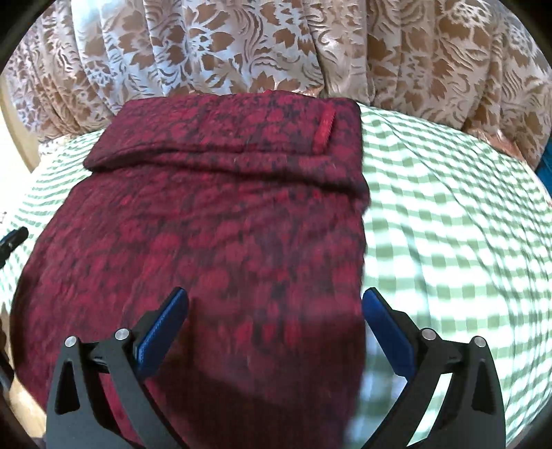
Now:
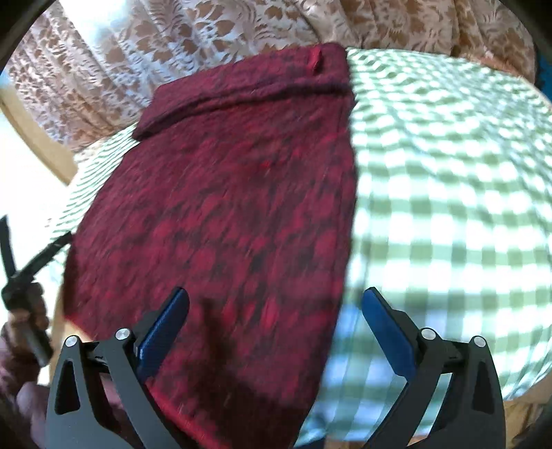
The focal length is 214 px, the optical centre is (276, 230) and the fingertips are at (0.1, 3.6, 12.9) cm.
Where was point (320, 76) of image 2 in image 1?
[332, 162]
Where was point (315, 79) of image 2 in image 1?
[325, 166]
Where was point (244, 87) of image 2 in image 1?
[225, 146]
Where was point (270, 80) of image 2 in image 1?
[263, 146]
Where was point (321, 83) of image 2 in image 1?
[333, 176]
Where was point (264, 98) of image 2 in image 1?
[250, 174]
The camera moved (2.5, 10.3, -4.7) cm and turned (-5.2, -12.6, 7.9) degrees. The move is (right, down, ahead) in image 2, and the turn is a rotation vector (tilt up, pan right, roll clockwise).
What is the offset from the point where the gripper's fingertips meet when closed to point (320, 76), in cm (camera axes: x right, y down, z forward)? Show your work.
Same point in image 1: (332, 162)
Lens distortion: too large to triangulate
Depth by eye: about 21.3 cm
Right of the camera: about 5.5 cm
Down from the camera: about -19.3 cm
Offset = (right, down, depth) - fingertips = (5.5, -19.3, 21.3) - (0.1, 3.6, 12.9) = (5.4, -22.9, 8.4) cm
Between the fingers? no
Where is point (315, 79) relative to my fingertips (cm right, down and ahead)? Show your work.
Same point in image 1: (325, 166)
Lens distortion: too large to triangulate
Depth by eye: about 21.0 cm
Right of the camera: about 4.7 cm
Down from the camera: about -18.5 cm
Offset = (right, down, depth) - fingertips = (4.7, -18.5, 21.0) - (0.1, 3.6, 12.9) = (4.6, -22.1, 8.1) cm
Between the fingers? no
